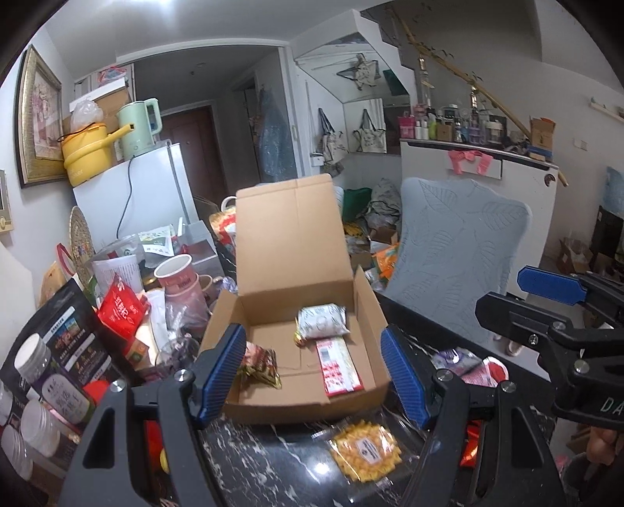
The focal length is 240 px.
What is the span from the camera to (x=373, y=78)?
1970 mm

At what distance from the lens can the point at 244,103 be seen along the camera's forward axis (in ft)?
8.22

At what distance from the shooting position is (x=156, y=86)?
1.56 meters

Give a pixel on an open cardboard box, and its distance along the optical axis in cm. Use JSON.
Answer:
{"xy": [296, 406], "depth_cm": 25.4}

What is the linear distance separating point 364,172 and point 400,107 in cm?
89.3

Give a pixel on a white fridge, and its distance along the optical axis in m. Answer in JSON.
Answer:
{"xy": [133, 203], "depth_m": 0.738}

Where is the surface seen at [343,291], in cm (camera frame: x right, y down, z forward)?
(6.3, 5.3, 46.5)

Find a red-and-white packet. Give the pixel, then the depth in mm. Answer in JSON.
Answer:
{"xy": [337, 369], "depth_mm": 366}

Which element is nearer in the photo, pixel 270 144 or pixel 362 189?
pixel 270 144

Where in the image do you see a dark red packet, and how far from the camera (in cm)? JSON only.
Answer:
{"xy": [259, 365], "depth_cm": 36.2}

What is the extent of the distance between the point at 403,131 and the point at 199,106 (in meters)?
3.09

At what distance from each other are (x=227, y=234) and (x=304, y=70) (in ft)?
6.34

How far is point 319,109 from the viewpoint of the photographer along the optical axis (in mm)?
1821

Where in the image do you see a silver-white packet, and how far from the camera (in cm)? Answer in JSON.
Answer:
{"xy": [322, 322], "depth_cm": 41.3}

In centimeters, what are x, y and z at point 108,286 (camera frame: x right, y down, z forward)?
(-48.3, 5.2, 41.7)

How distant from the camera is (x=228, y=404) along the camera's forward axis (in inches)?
10.09

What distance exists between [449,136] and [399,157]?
65.8 cm

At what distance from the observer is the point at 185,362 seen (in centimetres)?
36.7

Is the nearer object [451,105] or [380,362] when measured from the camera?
[380,362]

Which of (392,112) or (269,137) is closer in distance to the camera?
(269,137)

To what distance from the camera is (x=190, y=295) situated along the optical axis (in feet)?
1.36

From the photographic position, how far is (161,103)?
7.158ft
